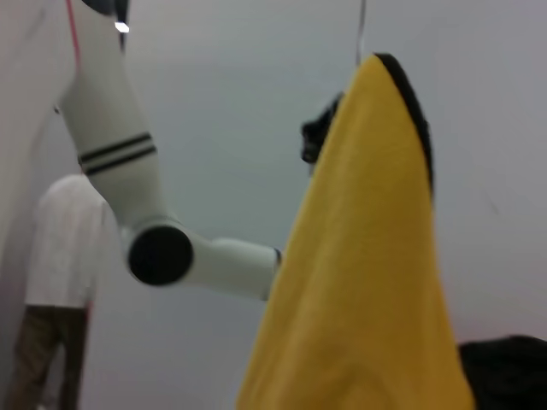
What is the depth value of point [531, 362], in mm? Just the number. 605
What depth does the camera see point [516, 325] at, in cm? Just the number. 78.7
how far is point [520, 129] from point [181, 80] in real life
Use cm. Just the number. 53.6
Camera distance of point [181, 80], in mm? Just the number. 842
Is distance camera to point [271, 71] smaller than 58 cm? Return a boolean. false
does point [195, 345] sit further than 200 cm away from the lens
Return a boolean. false
